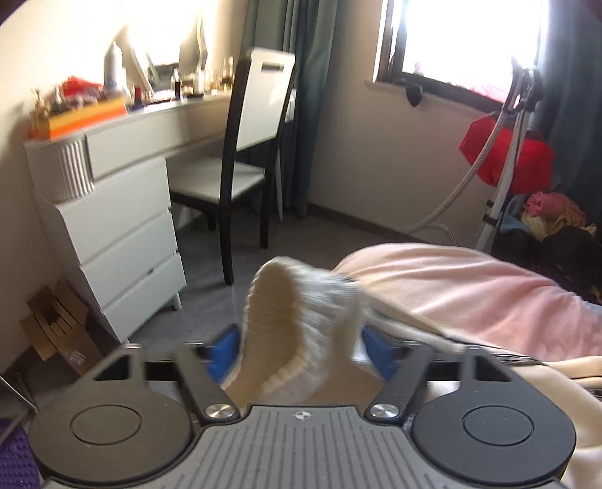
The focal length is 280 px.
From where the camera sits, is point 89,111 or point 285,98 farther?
point 285,98

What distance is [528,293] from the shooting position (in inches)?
12.15

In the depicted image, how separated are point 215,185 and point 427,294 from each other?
963 mm

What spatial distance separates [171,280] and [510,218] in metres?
1.423

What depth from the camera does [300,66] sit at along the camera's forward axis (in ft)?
4.291

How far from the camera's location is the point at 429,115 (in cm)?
119.1

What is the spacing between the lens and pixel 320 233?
1612mm

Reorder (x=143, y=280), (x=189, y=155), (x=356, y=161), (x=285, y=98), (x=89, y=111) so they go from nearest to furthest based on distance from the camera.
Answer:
1. (x=89, y=111)
2. (x=143, y=280)
3. (x=285, y=98)
4. (x=189, y=155)
5. (x=356, y=161)

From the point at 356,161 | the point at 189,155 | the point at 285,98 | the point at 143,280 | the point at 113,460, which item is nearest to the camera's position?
the point at 113,460

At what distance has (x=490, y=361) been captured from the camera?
0.247ft

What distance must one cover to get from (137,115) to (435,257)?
2.491 feet

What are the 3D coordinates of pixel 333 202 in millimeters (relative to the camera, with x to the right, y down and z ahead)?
(185, -364, 1699)

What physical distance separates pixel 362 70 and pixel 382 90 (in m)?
0.167

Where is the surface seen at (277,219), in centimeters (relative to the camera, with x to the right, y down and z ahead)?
(-15.8, -25.0, 166.3)

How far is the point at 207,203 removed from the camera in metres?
1.001

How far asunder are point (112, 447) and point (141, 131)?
31.40 inches

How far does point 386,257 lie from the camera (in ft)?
1.239

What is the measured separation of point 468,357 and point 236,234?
4.948 feet

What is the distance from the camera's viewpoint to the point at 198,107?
756 millimetres

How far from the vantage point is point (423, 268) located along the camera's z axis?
1.118 ft

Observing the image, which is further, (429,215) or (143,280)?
(429,215)

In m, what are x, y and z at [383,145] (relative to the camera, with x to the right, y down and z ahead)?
(0.433, -0.634, 1.389)
